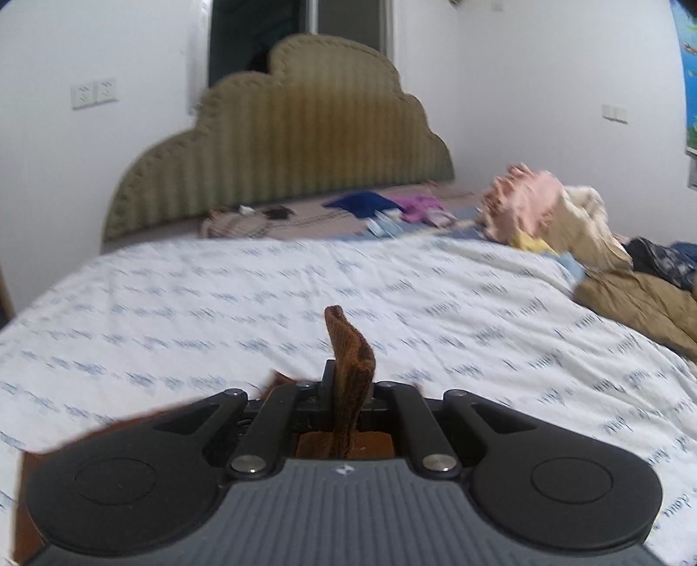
Compare the depth of the padded olive headboard at (288, 144) and the spot at pixel (480, 161). Which is farther?
Answer:
The spot at pixel (480, 161).
What's the depth of the spot at pixel (353, 405) in this frame, in m?
Answer:
Roughly 0.10 m.
Estimate the distance from the camera to the spot at pixel (409, 73). (in m)
Answer:
Roughly 1.63 m.
does the camera sit more than 4 m from the spot at pixel (458, 135)
Answer:
Nope.
Would you say the spot at pixel (291, 58) sits under 0.8 m away from the camera?
Answer:
Nope.
